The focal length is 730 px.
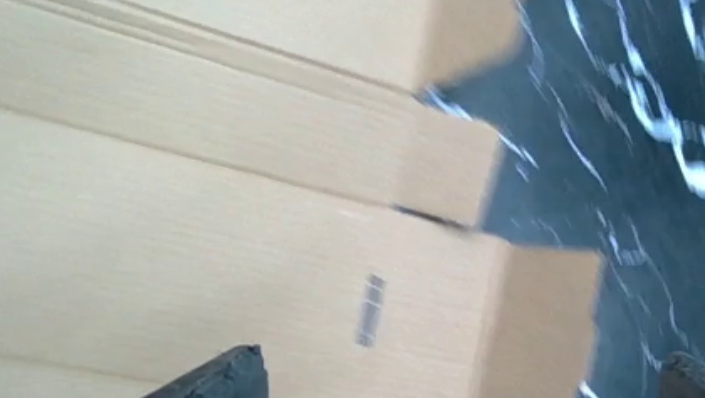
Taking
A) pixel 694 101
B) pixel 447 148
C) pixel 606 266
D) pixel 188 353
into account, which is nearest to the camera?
pixel 188 353

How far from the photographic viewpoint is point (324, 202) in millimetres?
317

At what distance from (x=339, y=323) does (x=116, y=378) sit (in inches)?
3.49

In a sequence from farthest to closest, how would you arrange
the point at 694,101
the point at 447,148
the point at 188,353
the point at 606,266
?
the point at 694,101 → the point at 606,266 → the point at 447,148 → the point at 188,353

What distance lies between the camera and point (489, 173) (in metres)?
0.313

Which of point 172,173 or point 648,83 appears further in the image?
point 648,83

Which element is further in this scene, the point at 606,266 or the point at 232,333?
the point at 606,266

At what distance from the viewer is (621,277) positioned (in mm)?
340

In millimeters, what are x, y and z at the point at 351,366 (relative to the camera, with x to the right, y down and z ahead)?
(0, 71, 308)

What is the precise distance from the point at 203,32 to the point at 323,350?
137 millimetres

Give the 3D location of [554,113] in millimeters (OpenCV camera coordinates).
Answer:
(98, -42, 347)

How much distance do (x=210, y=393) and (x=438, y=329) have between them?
0.679 ft

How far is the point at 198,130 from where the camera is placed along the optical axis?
12.24 inches

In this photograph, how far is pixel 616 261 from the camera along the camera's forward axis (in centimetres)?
34.1

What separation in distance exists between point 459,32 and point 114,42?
137mm

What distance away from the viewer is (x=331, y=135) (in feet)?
1.040

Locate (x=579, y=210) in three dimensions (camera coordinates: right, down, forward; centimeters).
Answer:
(11.0, 0.5, 34.1)

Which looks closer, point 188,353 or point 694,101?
point 188,353

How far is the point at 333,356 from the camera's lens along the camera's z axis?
1.007ft

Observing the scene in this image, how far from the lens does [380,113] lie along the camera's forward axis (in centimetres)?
31.9

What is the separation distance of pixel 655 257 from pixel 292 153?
0.602 ft

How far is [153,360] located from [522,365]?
0.150 metres

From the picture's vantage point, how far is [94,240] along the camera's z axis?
298 mm
